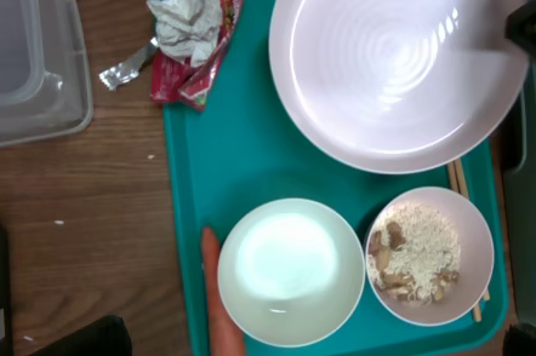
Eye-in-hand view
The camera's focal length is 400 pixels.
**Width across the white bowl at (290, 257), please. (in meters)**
0.119

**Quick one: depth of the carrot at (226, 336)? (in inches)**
12.9

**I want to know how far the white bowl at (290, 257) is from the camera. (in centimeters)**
35.8

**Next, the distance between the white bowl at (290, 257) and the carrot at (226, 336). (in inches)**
3.4

